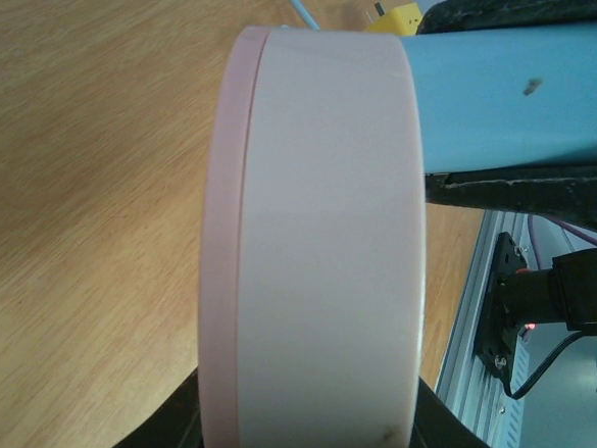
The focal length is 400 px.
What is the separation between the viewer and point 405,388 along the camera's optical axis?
0.057m

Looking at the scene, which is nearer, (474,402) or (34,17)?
(34,17)

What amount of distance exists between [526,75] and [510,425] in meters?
0.491

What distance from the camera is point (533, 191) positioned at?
73mm

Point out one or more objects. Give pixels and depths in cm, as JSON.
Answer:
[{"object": "light-blue plastic plug", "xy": [518, 97], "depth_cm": 6.9}]

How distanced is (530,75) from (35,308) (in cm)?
21.1

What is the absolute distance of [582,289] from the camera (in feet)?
1.358

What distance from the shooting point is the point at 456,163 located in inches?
2.97

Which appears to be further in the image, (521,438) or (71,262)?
(521,438)

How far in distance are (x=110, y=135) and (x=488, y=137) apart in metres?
0.214

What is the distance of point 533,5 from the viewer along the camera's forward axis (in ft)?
0.233

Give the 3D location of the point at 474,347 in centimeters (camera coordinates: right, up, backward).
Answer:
(19.2, -13.5, -43.4)

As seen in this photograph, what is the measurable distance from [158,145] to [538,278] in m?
0.431

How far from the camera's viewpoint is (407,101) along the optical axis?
0.207ft

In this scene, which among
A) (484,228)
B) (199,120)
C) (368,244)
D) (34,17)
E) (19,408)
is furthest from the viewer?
(484,228)

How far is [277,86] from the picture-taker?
0.202 feet

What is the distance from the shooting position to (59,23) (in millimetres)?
224

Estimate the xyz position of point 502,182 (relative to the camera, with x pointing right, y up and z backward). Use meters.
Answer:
(0.039, 0.008, -0.075)
